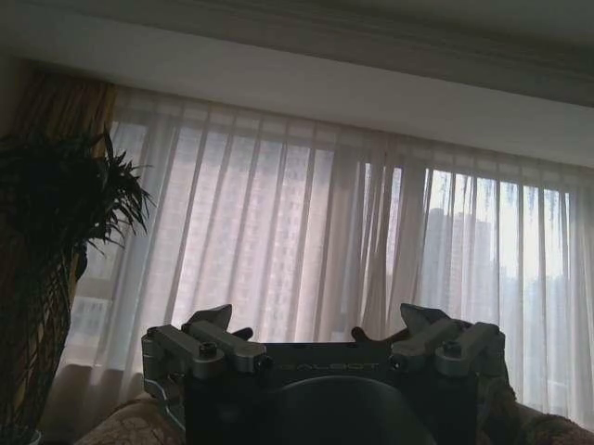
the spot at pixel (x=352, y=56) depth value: 178.4 centimeters
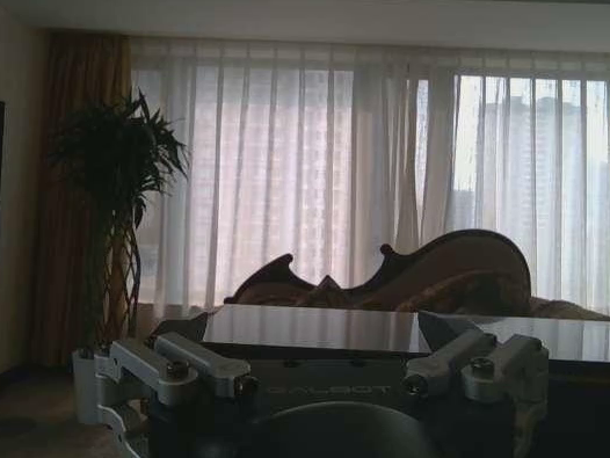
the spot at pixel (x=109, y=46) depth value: 296.7 centimeters
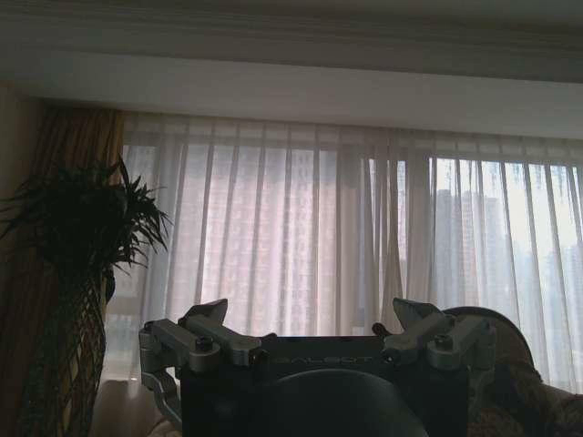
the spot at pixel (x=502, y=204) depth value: 264.6 centimeters
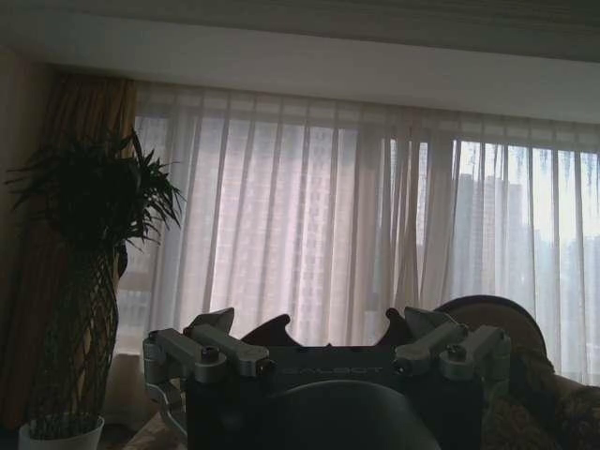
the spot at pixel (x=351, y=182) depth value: 256.4 centimeters
